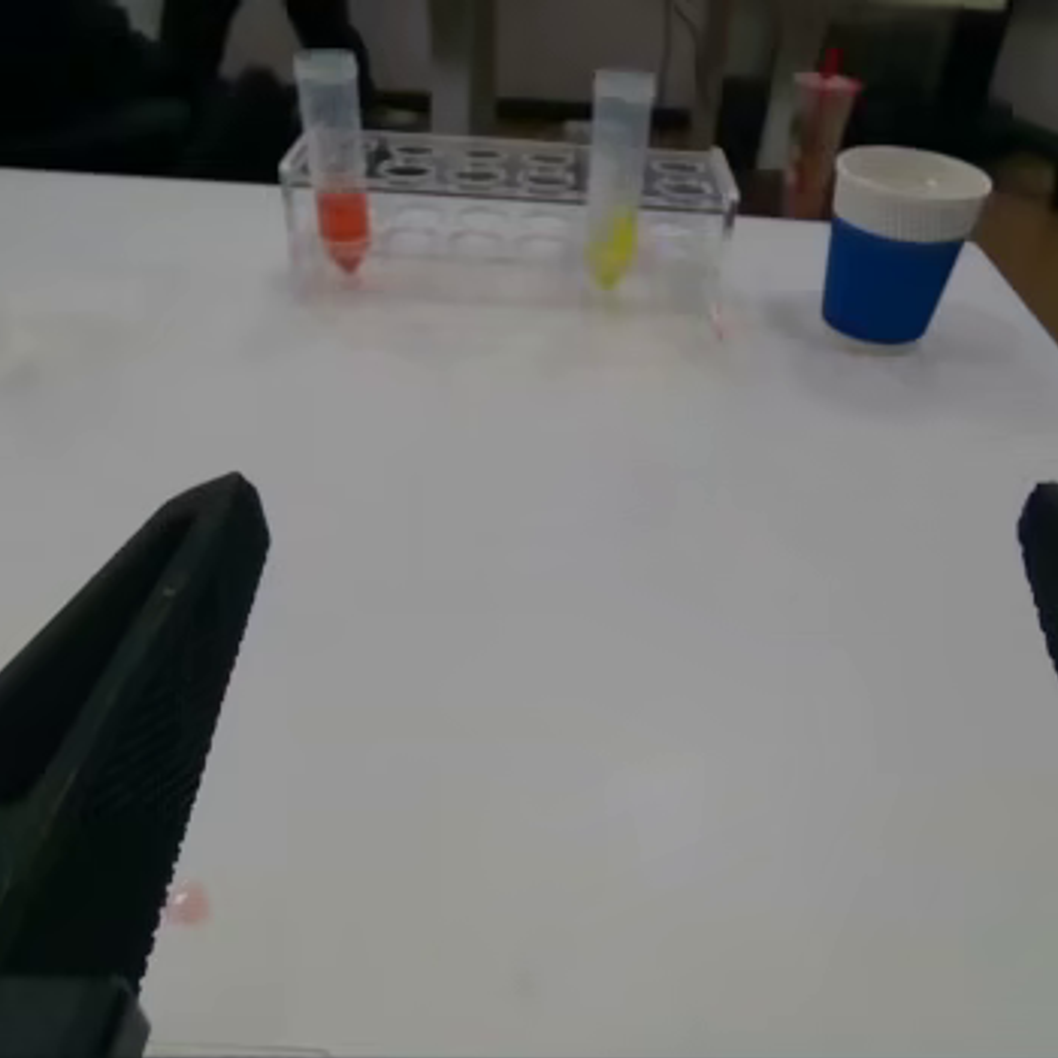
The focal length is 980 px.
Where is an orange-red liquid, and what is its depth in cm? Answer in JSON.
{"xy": [340, 207], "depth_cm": 52.3}
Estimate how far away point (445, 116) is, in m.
1.73
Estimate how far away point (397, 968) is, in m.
0.26
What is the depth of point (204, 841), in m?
0.28
